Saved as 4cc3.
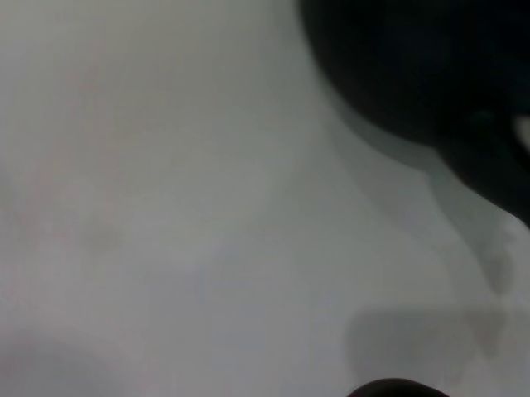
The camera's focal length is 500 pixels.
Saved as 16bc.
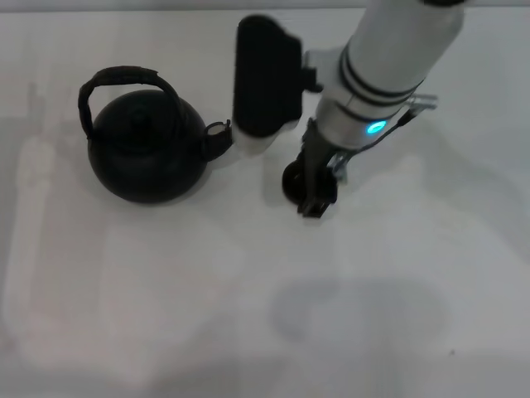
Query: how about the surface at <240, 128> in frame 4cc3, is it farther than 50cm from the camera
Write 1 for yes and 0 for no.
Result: 0
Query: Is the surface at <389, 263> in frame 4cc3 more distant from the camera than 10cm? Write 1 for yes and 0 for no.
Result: 1
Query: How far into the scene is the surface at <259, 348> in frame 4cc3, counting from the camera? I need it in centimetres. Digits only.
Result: 22.1
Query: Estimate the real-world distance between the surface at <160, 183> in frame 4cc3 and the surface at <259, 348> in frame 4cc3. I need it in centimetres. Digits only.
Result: 8.6
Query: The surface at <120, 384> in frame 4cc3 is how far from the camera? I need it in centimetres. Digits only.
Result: 21.0
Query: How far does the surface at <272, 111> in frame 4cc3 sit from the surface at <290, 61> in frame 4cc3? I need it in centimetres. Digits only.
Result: 2.8
